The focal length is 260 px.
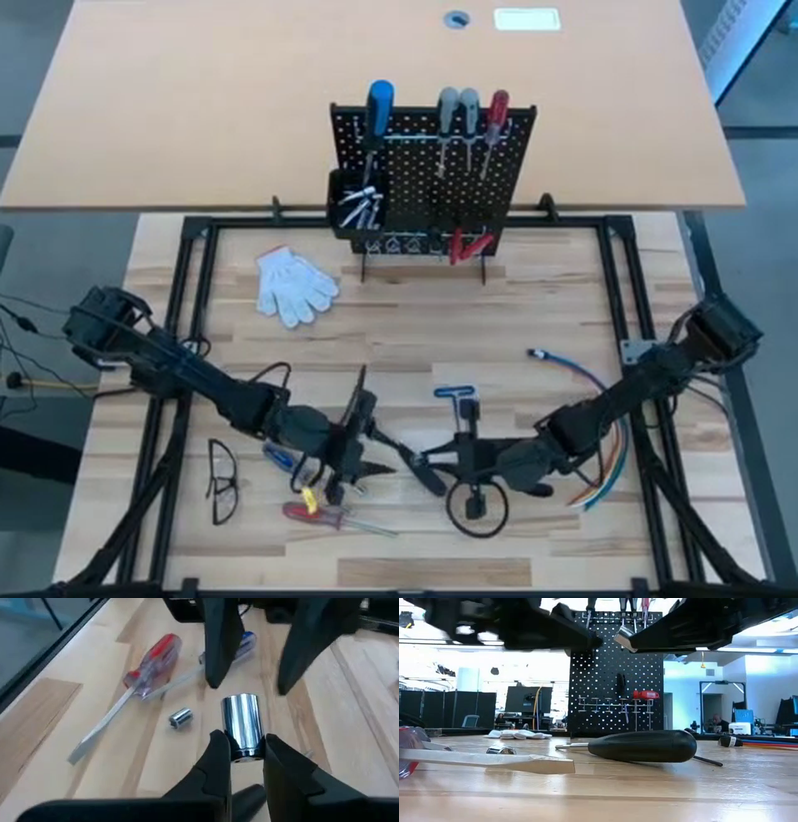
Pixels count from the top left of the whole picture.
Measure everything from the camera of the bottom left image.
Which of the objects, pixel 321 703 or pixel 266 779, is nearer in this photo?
pixel 266 779

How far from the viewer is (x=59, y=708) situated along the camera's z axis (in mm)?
265

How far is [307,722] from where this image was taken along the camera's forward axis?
291 mm

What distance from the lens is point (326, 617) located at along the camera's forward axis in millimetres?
120

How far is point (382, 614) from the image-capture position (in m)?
0.149

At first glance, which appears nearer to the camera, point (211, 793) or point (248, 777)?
point (211, 793)

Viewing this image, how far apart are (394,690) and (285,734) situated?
223 millimetres

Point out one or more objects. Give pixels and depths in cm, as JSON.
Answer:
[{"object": "red screwdriver", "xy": [152, 663], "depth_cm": 29.6}, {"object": "silver socket", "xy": [241, 724], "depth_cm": 10.2}]

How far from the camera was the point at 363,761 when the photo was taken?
258mm

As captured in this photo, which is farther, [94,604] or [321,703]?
[94,604]

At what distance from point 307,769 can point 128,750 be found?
0.638 feet

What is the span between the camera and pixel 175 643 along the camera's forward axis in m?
0.329

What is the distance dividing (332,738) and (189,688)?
6.88 inches

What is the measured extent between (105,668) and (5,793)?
0.159 meters

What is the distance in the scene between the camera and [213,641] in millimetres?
132

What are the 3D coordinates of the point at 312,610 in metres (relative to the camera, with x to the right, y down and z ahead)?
(0.054, -0.047, 0.116)

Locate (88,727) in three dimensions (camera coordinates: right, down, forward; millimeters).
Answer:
(-104, 17, 253)

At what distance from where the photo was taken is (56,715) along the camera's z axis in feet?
0.850
